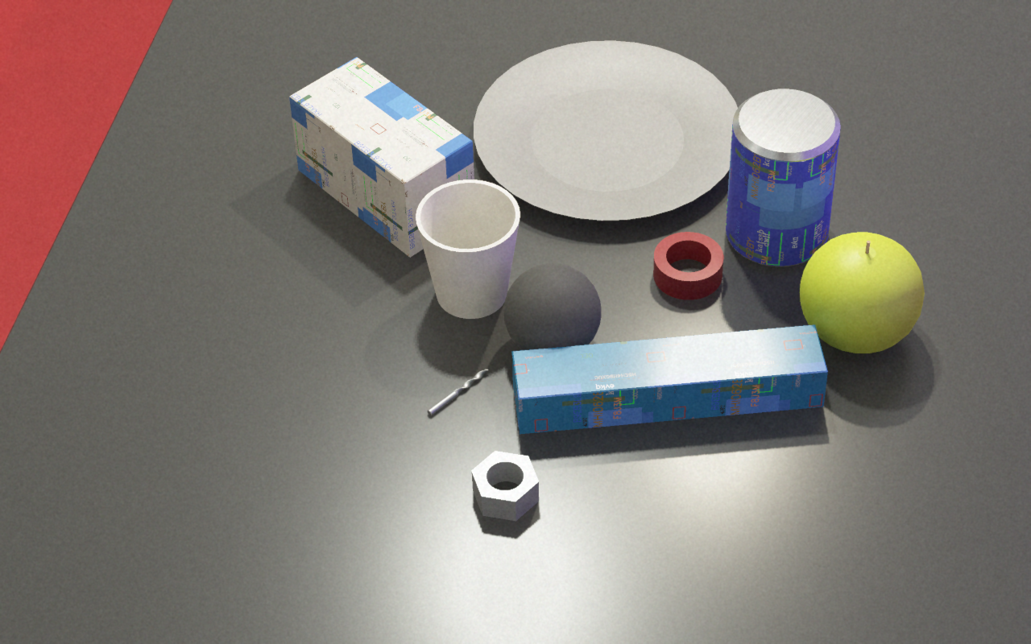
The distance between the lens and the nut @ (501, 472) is 1.46m.
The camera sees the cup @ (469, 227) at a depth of 1.58m.
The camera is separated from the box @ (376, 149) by 1.58m.
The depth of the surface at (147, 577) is 1.42m.
